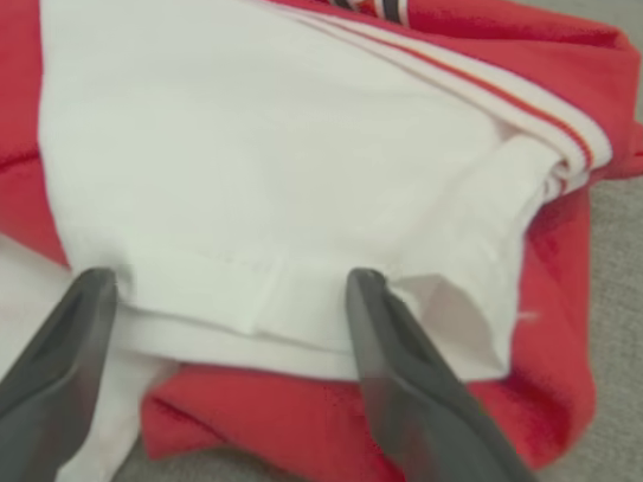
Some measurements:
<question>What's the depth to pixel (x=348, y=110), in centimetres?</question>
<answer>12.4 centimetres</answer>
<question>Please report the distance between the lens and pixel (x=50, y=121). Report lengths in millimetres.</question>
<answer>110 millimetres</answer>
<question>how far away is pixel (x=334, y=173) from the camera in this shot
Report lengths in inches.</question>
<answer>4.6 inches</answer>
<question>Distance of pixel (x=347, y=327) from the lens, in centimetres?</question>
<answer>10.3 centimetres</answer>
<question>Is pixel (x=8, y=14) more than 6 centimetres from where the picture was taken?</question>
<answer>Yes</answer>
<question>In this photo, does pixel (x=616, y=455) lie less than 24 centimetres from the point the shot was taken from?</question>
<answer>Yes</answer>
